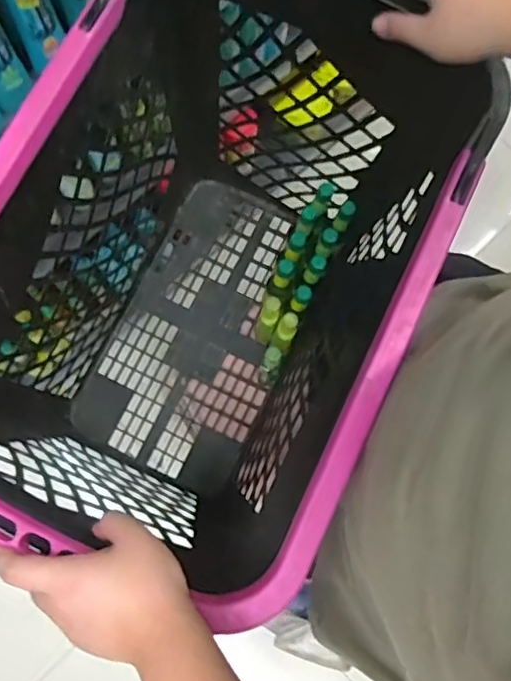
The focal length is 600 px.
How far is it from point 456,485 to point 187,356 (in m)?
0.651

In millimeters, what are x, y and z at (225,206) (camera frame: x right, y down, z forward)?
(-50, -217, 960)

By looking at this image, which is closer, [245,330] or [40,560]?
[40,560]

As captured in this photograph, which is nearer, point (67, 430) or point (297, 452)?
point (297, 452)

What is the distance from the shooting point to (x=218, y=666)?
380 mm

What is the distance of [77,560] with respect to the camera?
0.419 metres

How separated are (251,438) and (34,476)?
0.371m

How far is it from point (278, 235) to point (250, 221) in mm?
51

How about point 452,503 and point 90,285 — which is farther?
point 90,285

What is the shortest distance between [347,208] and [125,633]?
0.559 m

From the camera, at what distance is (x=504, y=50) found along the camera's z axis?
1.542ft

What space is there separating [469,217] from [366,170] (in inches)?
41.93

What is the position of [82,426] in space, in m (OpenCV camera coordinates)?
(-0.257, 0.126, 0.881)

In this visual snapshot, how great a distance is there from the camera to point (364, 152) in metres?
0.742

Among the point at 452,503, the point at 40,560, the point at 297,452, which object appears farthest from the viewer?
the point at 297,452

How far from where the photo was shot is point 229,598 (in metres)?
0.440

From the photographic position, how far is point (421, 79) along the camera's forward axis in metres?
0.662

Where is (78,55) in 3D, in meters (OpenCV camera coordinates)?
(-0.154, -0.247, 0.508)

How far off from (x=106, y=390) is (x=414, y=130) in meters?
0.553

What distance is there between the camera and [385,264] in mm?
824

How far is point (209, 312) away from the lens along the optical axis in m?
0.931

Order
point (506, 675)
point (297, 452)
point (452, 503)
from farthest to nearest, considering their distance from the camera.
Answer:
point (297, 452)
point (452, 503)
point (506, 675)

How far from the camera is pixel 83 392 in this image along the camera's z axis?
0.886 metres
